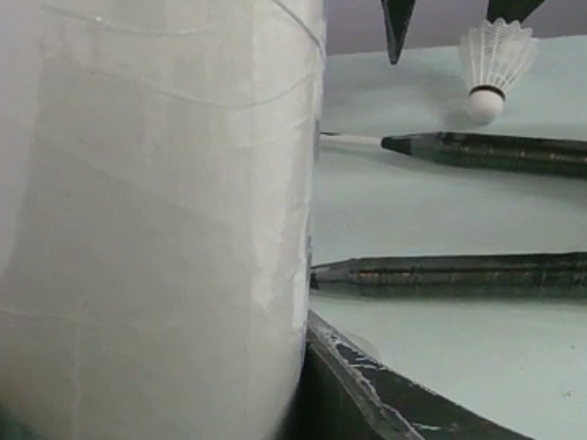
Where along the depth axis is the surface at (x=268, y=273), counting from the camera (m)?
approximately 0.100 m
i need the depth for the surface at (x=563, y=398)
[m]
approximately 0.386 m
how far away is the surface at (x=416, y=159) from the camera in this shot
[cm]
approximately 58.5 cm
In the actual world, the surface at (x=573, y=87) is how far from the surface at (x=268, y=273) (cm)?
approximately 57.5 cm
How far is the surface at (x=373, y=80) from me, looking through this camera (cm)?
approximately 70.9 cm
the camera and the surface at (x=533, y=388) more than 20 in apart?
no
